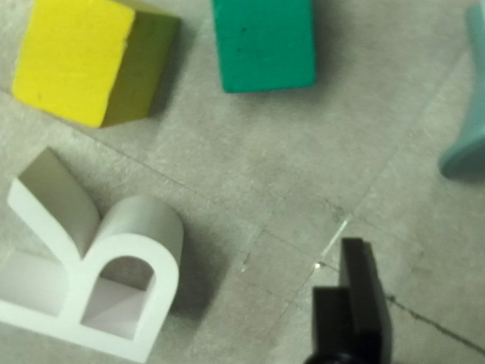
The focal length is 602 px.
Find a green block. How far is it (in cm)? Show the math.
Location: (263, 27)
Endpoints: (214, 29), (313, 21)
Apparent size = √((313 − 214)² + (29 − 21)²) = 99 px
Physical size ≈ 3.2 cm
Depth = focal length × physical size / apparent size = 602 × 3.2 / 99 = 19.5 cm
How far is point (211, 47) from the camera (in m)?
0.227
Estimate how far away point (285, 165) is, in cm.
24.8
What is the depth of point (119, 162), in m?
0.240
